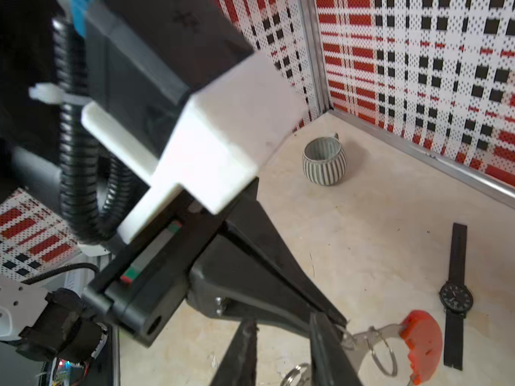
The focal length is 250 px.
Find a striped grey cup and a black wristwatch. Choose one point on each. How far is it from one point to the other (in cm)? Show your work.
Striped grey cup: at (326, 165), depth ≈ 54.0 cm
Black wristwatch: at (455, 295), depth ≈ 36.5 cm
Gap across the image ≈ 25.1 cm
Depth gap = 54.0 − 36.5 = 17.5 cm
Straight-line distance = √(gap across the image² + depth gap²) = √(25.1² + 17.5²) = 30.6 cm
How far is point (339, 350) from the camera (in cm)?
8.0
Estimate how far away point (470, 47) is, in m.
0.422
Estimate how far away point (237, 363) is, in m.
0.075
